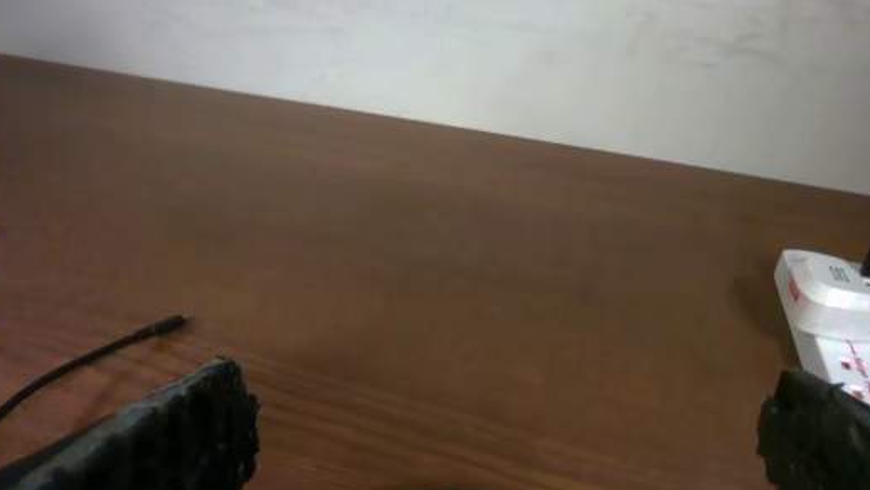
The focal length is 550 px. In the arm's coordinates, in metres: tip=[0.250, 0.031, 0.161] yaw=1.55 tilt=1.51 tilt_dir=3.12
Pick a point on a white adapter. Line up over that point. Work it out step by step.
White adapter: at (848, 312)
Spot straight below the gripper: below the picture
Gap right in the picture ≈ 0.210 m
Gap up in the picture ≈ 0.187 m
Picture right, in the arm's axes = (cos(yaw), sin(yaw)) = (cos(1.55), sin(1.55)) = (0.021, 1.000)
Picture up, in the arm's axes = (-sin(yaw), cos(yaw)) = (-1.000, 0.021)
Move = gap right * picture right + gap up * picture up = 0.210 * (0.021, 1.000) + 0.187 * (-1.000, 0.021) = (-0.183, 0.214) m
Goal = tip + move = (0.250, 0.031) + (-0.183, 0.214) = (0.067, 0.245) m
Distance to move = sqrt((-0.183)^2 + 0.214^2) = 0.282 m
Lined up to begin with (within 0.02 m)? 0.282 >= 0.02, so no
